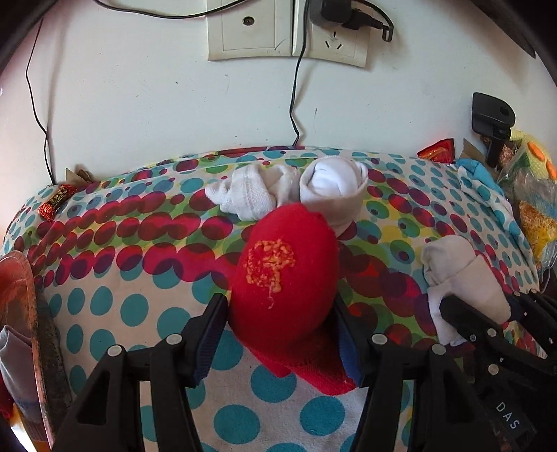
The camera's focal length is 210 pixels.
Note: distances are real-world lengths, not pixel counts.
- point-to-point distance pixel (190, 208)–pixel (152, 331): 11.0 cm
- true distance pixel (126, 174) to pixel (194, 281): 19.6 cm
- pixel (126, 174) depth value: 21.8 cm
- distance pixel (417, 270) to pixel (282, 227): 12.3 cm
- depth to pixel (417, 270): 14.1 cm
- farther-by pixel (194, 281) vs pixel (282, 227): 4.0 cm
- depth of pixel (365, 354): 6.7 cm
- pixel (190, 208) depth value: 17.9 cm
